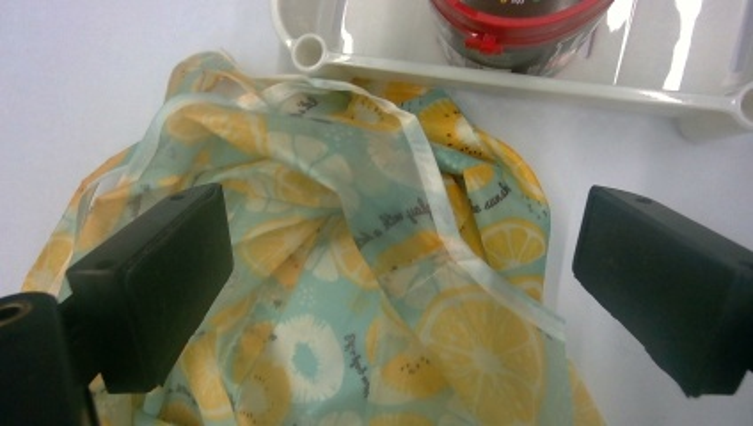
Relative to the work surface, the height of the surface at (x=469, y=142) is 2.5cm.
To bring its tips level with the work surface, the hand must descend 8.0cm.
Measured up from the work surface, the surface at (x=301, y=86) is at 3.3cm.
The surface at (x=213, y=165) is 3.5cm above the work surface.
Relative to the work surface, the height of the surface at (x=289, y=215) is 3.2cm.
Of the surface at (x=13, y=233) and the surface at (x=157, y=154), the surface at (x=157, y=154) is higher.
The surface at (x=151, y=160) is 5.2cm above the work surface.
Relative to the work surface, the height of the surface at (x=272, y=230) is 3.3cm.
